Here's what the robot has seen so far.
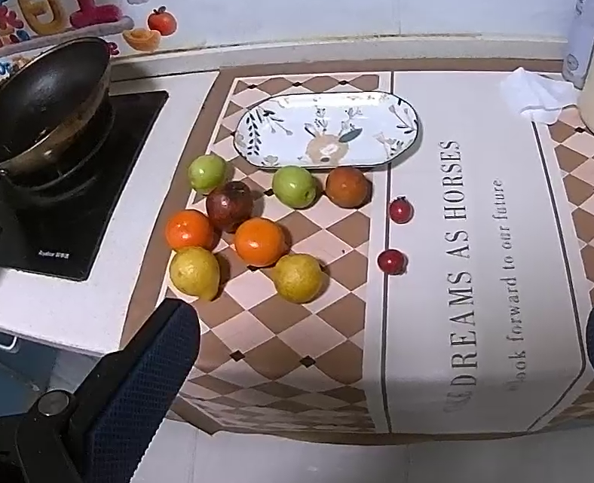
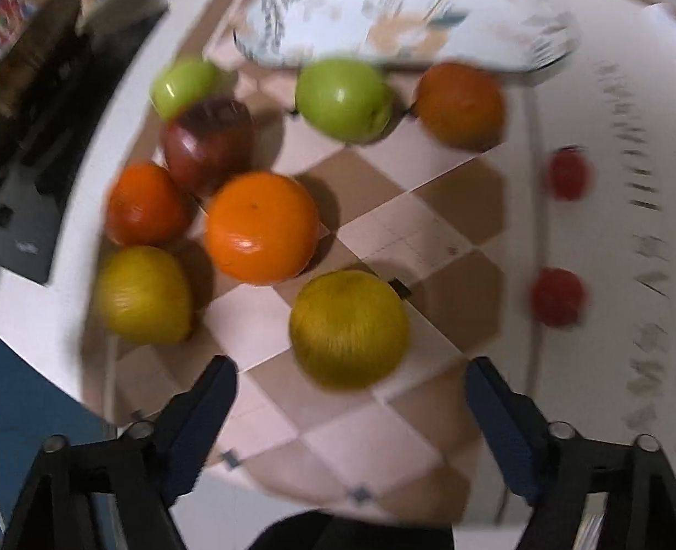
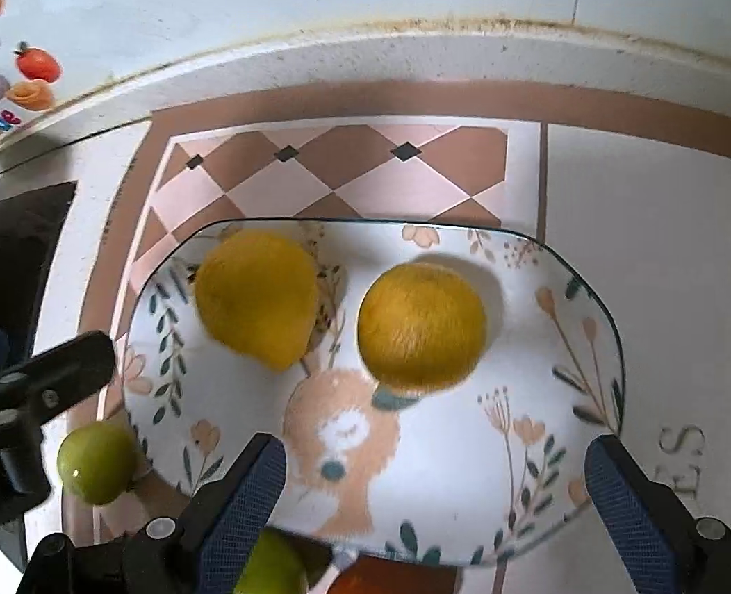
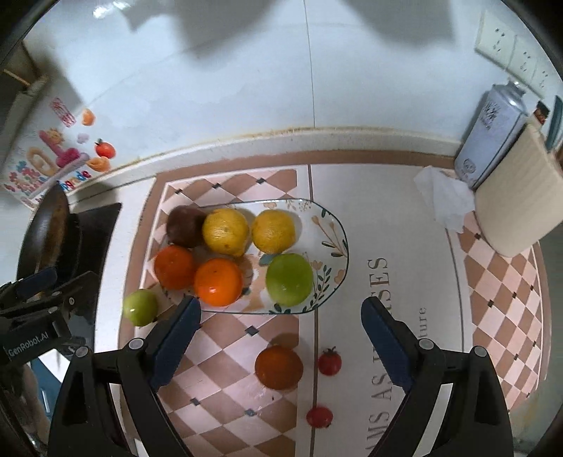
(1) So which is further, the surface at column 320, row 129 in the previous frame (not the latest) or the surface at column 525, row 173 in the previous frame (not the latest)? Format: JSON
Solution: {"value": "surface at column 320, row 129 in the previous frame (not the latest)"}
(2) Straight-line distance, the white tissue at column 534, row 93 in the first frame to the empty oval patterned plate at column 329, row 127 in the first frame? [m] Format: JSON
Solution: {"value_m": 0.336}
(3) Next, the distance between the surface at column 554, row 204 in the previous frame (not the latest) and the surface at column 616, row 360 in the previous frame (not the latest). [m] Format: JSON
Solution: {"value_m": 0.097}
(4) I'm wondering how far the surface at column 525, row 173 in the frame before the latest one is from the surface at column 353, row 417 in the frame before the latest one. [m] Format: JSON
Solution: {"value_m": 0.164}
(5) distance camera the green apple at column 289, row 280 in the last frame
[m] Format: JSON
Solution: {"value_m": 0.229}
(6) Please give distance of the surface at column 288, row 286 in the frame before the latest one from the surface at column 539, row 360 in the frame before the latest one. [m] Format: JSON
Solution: {"value_m": 0.119}
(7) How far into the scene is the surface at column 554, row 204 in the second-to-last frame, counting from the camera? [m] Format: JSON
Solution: {"value_m": 0.217}
